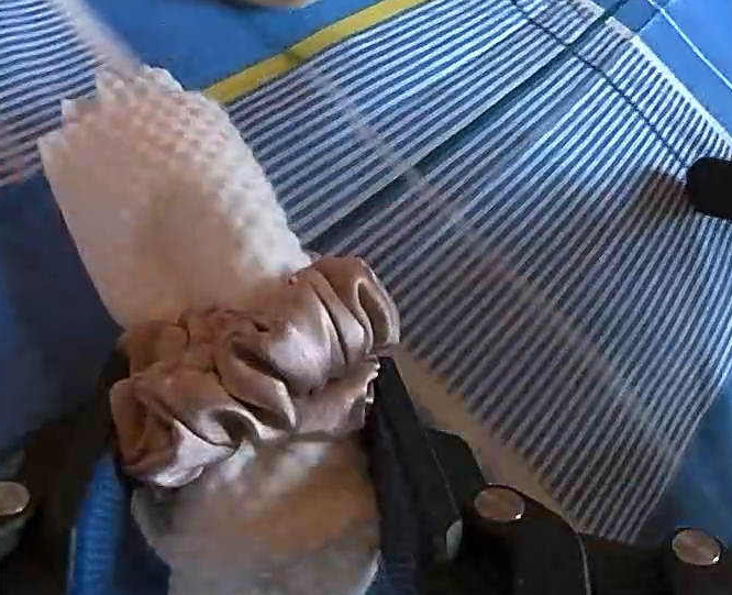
[INFO] d(the surface at (x=167, y=154), the surface at (x=399, y=437)): 2.4 inches
[INFO] the surface at (x=204, y=246) observed depth: 4.3 inches
[INFO] camera range to the pink satin scrunchie at (x=254, y=379): 3.8 inches
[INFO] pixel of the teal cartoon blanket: not in frame
